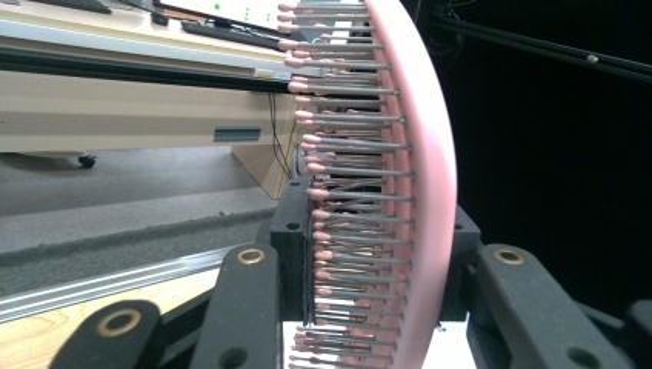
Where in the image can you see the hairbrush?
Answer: (419, 154)
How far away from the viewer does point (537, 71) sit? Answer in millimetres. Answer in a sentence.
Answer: Point (537, 71) sits about 1022 mm away.
